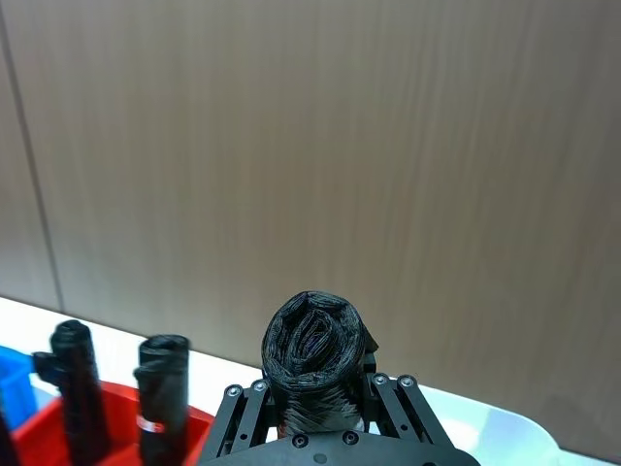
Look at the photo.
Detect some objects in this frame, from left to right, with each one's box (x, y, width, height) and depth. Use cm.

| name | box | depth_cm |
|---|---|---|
| red plastic bin | [13, 383, 200, 83] | 37.7 |
| translucent white plastic container | [420, 385, 140, 81] | 37.3 |

